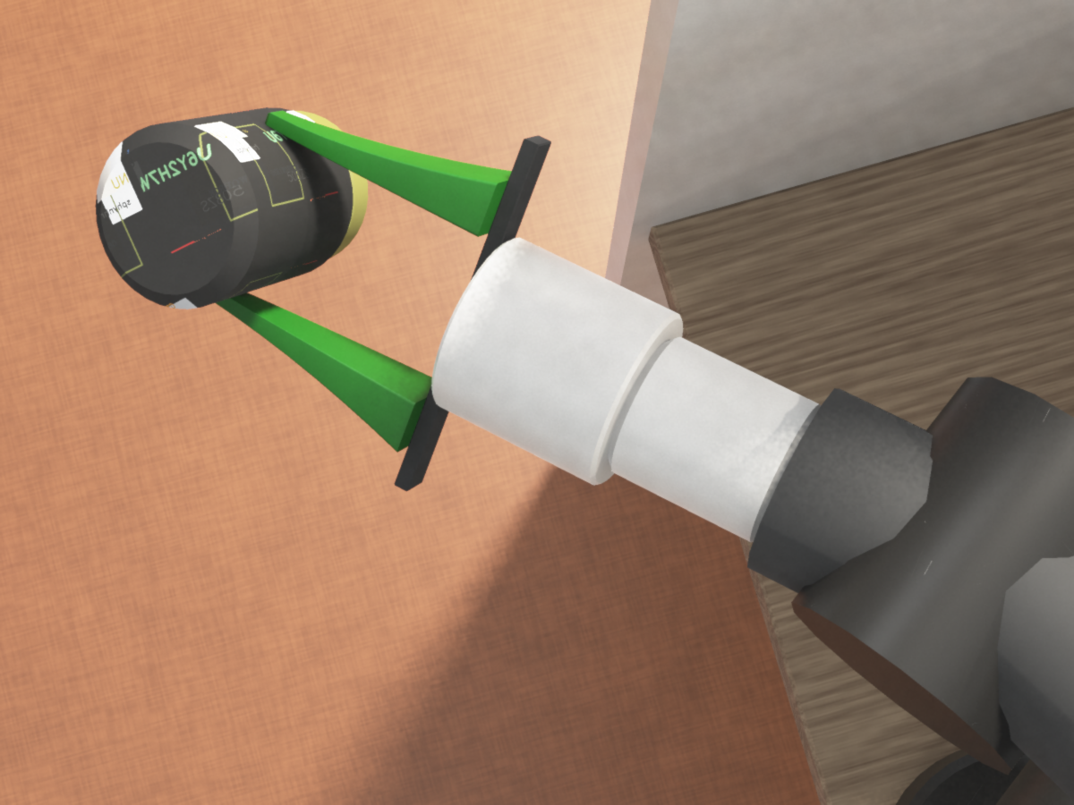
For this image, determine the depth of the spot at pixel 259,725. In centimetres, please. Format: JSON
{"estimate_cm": 168.8}
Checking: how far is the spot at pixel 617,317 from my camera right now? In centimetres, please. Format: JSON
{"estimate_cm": 64.7}
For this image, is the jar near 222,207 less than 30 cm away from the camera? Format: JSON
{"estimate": false}
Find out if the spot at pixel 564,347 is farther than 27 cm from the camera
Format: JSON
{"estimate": true}
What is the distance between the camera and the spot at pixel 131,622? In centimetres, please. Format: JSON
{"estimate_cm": 170.0}
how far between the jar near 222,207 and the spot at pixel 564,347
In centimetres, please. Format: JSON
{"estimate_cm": 12.4}
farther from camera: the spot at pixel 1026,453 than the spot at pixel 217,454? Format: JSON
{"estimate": false}
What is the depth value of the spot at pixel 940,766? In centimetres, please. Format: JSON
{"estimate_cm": 87.2}
